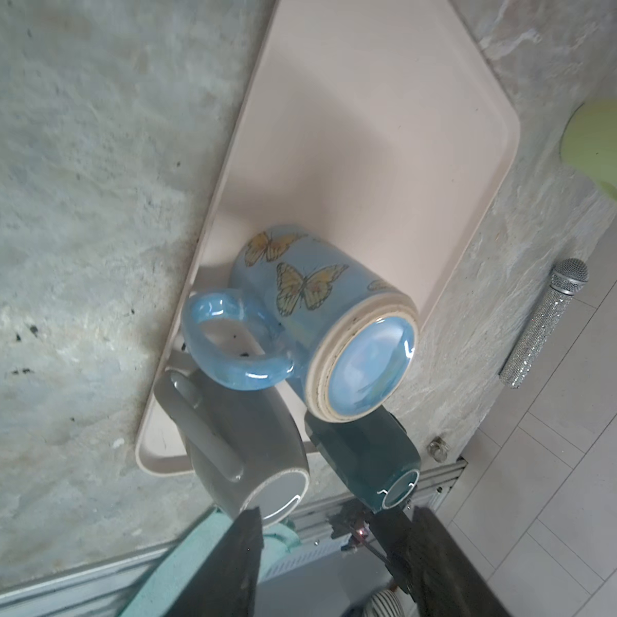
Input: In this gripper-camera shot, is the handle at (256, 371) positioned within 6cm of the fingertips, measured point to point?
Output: No.
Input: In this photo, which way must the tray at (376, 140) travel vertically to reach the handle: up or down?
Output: down
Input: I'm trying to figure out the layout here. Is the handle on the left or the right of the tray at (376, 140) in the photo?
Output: left
